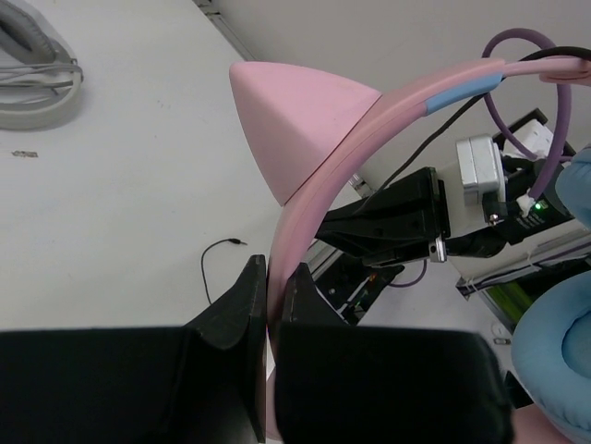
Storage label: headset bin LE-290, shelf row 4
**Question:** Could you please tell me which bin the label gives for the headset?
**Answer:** The label gives bin LE-290 for the headset.

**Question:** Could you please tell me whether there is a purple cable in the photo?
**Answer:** Yes, there is.

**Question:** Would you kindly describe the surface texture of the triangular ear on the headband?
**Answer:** Smooth and plain

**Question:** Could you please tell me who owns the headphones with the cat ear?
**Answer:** The photo can't show that.

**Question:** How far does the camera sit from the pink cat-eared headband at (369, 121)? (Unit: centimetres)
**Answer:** 11

